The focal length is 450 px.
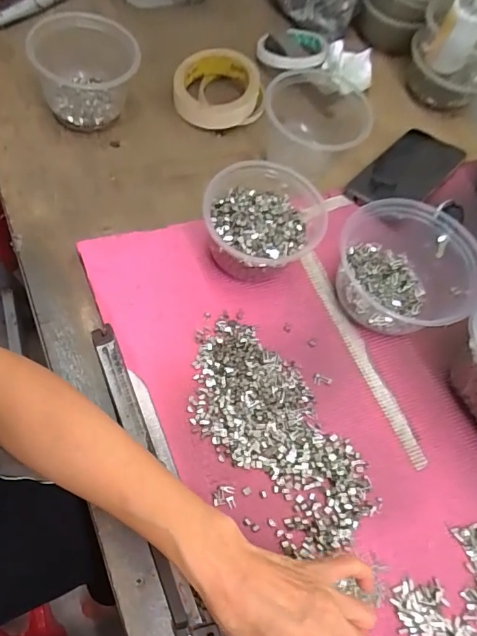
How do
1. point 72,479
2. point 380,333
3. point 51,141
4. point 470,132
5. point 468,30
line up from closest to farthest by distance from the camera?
point 72,479 → point 380,333 → point 51,141 → point 468,30 → point 470,132

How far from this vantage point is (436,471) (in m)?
0.42

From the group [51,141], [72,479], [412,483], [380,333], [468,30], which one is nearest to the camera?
[72,479]

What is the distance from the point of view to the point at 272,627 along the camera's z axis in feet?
0.81

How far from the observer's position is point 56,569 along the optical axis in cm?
48.3

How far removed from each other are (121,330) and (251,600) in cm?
26.3

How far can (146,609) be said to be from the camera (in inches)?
11.78

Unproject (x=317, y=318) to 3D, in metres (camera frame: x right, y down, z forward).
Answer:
(0.070, 0.013, 0.482)

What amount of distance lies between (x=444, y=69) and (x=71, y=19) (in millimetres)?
437

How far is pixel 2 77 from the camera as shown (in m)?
0.56

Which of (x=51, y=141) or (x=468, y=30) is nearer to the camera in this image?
(x=51, y=141)

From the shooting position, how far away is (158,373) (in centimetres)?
40.4

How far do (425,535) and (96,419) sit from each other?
0.30m

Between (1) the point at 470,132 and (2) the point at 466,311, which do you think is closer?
(2) the point at 466,311

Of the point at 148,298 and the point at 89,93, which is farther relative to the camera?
the point at 89,93

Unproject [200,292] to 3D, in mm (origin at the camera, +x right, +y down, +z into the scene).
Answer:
(-44, -15, 461)

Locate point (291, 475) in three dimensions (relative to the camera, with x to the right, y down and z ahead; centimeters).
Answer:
(4.3, 14.2, 38.0)

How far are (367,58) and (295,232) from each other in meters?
0.32

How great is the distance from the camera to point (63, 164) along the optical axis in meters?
0.51

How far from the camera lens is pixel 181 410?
0.39 metres

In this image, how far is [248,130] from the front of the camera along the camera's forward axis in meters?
0.62

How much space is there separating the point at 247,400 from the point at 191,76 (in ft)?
1.36

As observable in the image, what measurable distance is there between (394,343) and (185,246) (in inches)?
9.03
